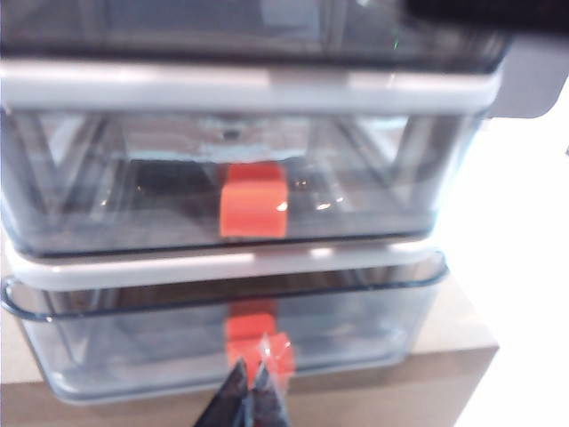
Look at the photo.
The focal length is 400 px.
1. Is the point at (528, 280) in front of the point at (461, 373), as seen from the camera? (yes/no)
No
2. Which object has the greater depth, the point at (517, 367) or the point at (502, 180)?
The point at (502, 180)
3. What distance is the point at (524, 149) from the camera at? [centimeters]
63.4 cm
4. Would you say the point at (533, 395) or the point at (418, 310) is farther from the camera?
The point at (533, 395)
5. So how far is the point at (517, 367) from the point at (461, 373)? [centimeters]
13.9 cm
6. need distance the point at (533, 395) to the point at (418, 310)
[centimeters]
14.8 cm
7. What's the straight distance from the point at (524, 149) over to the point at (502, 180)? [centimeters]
14.7 cm
